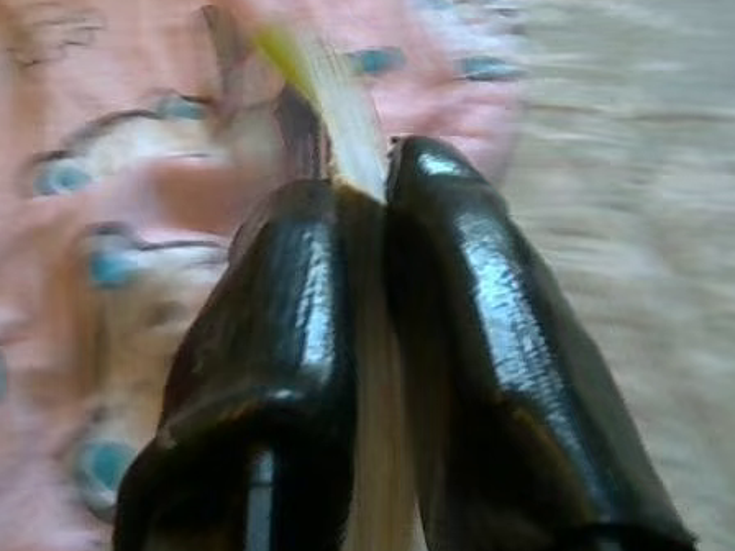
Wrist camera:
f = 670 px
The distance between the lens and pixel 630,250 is 47 cm.
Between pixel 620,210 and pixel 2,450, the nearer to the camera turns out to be pixel 2,450.
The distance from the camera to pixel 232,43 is 61 cm.
